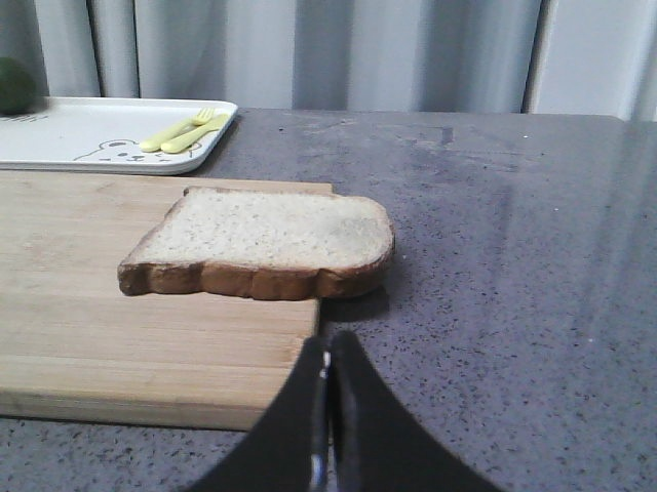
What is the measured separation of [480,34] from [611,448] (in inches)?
24.37

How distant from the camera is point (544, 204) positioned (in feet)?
1.379

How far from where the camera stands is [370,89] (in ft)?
2.392

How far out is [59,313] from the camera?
0.805 ft

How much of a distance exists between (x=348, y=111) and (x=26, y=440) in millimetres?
598

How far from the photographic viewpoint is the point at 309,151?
0.545 meters

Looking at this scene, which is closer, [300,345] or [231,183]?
[300,345]

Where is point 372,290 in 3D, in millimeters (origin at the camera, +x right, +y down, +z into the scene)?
(25, 31, 274)

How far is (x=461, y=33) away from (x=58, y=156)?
53.2 cm

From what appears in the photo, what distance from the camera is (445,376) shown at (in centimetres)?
23.2

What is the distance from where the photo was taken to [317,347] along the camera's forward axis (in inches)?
4.15

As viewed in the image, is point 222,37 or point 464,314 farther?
point 222,37

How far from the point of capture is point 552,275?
31.7cm

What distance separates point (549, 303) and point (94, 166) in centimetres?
38.1

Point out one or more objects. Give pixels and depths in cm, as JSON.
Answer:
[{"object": "bread", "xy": [268, 241], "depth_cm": 28.0}]

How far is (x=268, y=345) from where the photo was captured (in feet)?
0.739

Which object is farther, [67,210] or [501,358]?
[67,210]

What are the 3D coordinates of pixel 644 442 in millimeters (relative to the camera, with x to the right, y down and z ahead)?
(126, 82, 201)
